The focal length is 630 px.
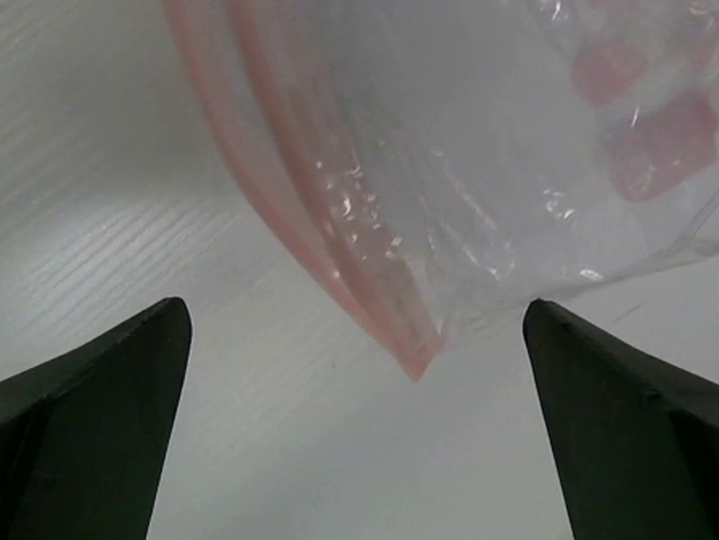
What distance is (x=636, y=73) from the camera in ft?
0.763

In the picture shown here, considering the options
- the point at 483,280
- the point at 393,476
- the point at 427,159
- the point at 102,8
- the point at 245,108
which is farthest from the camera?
the point at 393,476

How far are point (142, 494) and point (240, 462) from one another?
13.0cm

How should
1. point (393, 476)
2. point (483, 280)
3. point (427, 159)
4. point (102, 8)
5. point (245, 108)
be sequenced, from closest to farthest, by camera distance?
1. point (102, 8)
2. point (245, 108)
3. point (427, 159)
4. point (483, 280)
5. point (393, 476)

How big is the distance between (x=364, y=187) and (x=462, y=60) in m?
0.054

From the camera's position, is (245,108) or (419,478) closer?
(245,108)

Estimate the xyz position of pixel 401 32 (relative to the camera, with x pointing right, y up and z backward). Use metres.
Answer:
(0.013, 0.076, -0.196)

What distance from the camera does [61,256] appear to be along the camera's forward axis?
191 millimetres

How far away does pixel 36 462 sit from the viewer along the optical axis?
0.083m

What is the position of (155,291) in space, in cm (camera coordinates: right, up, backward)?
(-6.7, -0.7, -20.6)

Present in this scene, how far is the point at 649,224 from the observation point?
26.8 centimetres

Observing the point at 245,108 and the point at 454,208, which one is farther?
the point at 454,208

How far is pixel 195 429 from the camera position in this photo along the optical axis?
0.234m

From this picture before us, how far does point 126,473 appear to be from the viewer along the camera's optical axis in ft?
0.372

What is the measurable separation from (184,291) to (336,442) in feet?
0.311

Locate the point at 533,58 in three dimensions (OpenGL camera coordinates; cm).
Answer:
(6.1, 7.4, -21.5)

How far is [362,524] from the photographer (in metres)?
0.286

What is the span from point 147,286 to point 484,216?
0.405 ft

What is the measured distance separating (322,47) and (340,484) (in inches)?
7.06

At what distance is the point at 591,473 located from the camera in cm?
11.3

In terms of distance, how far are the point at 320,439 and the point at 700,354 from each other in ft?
0.662

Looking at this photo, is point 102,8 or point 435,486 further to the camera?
point 435,486

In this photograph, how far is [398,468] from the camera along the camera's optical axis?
0.279 metres
